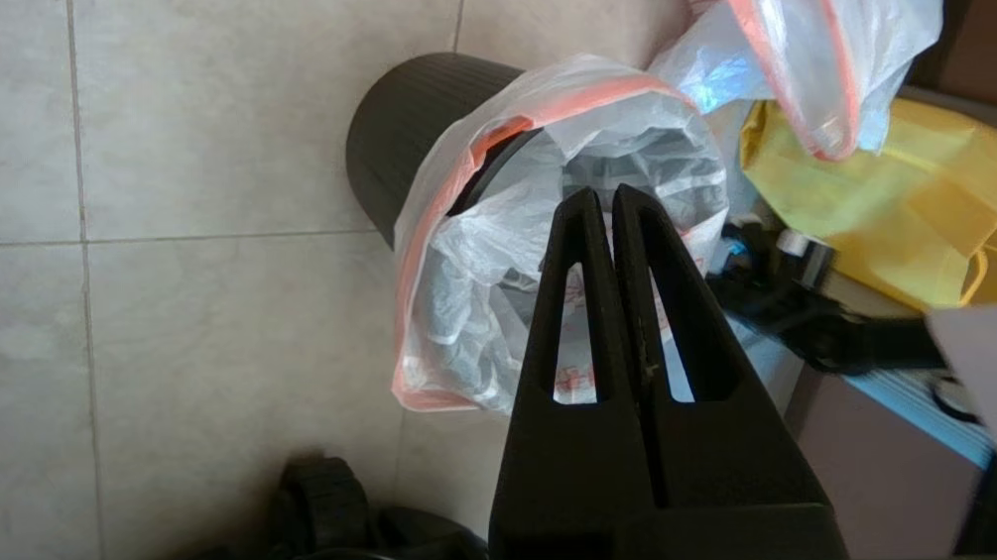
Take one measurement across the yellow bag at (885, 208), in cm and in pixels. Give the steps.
Real span ≈ 23.8 cm
Edges: (863, 282), (919, 103)
Span in the image = √((919 - 863)² + (282 - 103)²) = 188 px
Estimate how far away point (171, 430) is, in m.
0.626
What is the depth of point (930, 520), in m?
1.114
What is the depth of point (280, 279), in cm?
62.7
